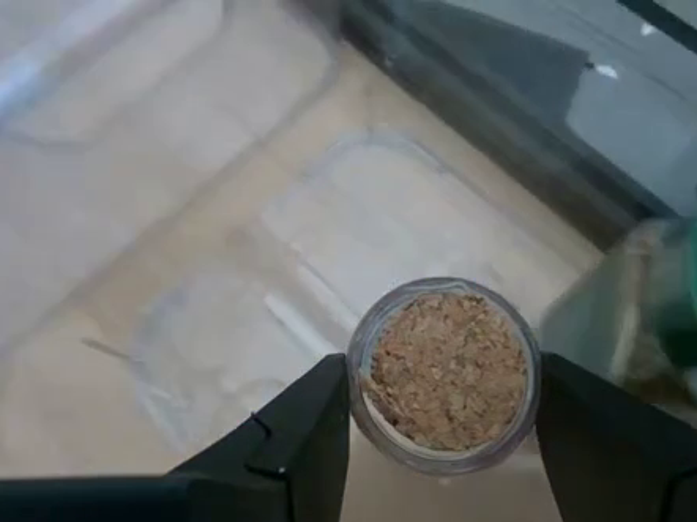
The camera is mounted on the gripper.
Query: Let me know the depth of the jar at (436, 462). (Unit: inches) Round it.
Result: 4
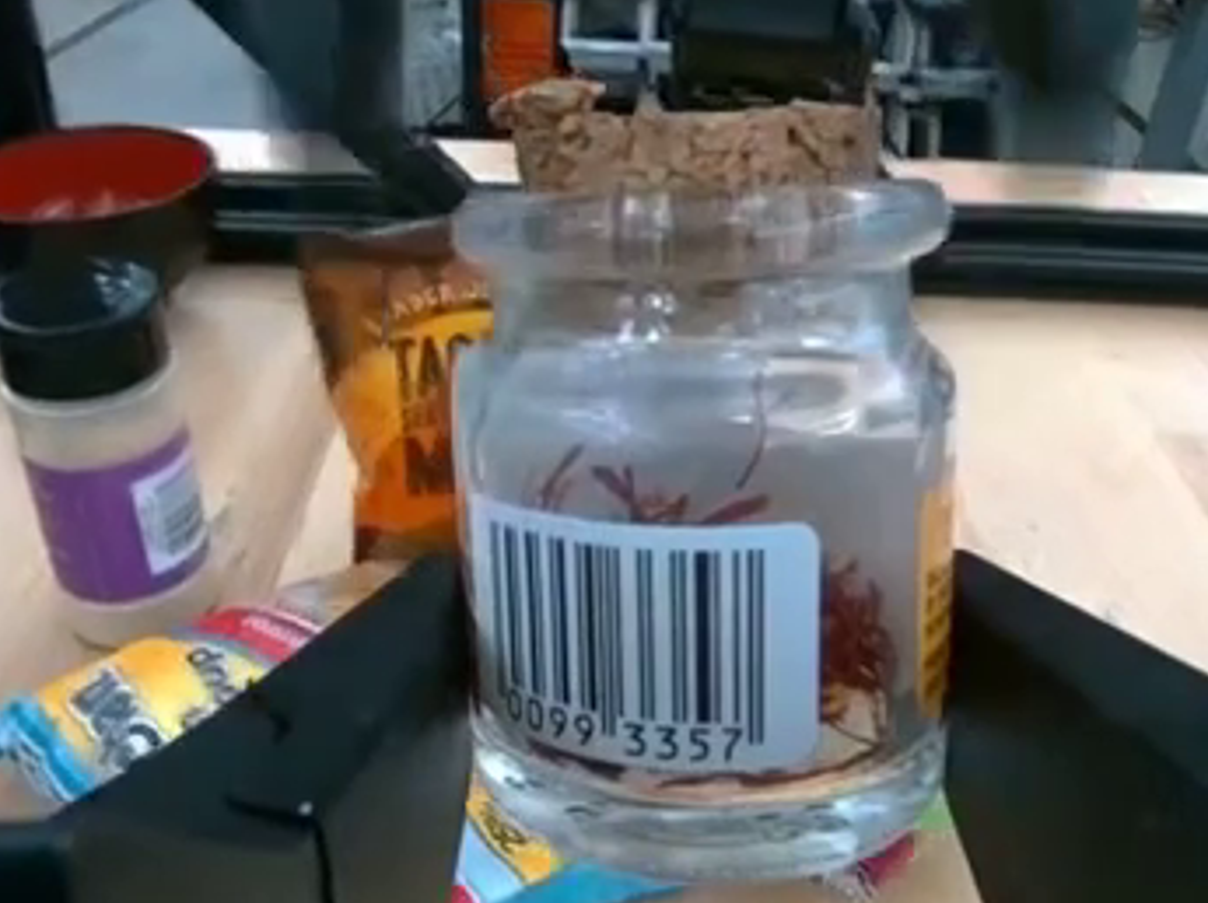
Query: Let me know the depth of the jar at (705, 383). (Unit: inches) Round it.
Result: 3
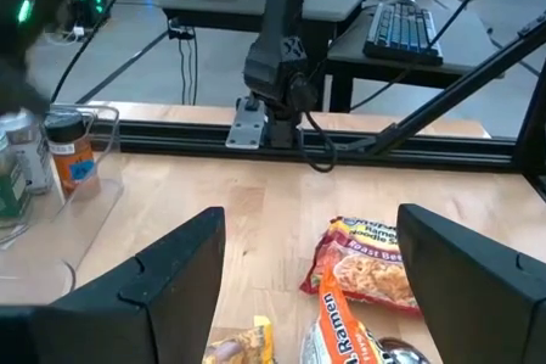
Query: Let me know the depth of the black cap. (Unit: inches) Round it.
Result: 18
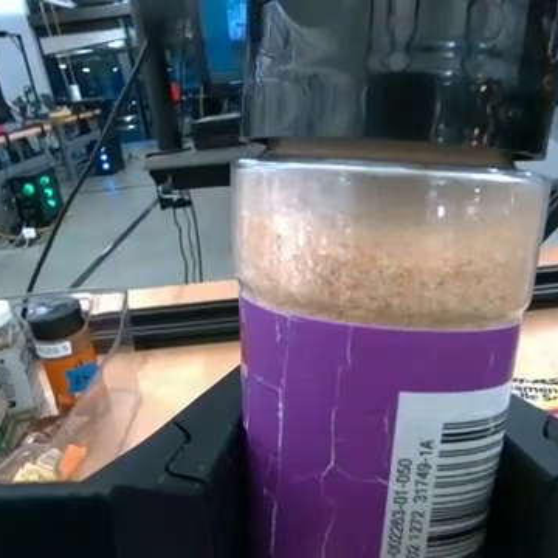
Query: Let me know the depth of the yellow packet at (547, 392). (Unit: inches) Round it.
Result: 14
